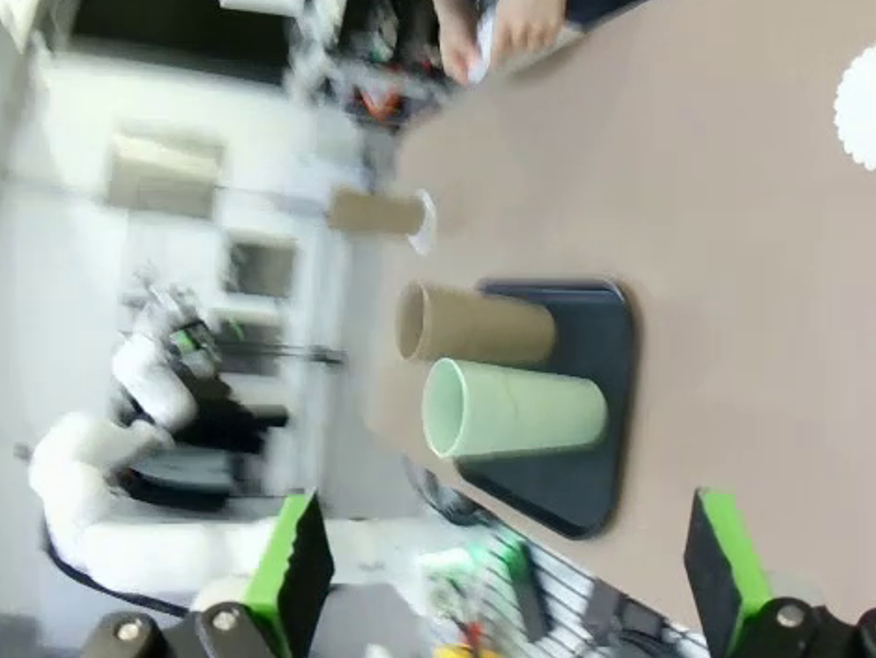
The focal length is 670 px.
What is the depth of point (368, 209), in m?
1.049
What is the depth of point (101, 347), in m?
3.939
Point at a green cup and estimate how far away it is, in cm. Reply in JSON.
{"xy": [481, 411], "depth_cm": 56.2}
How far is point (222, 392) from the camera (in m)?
4.074
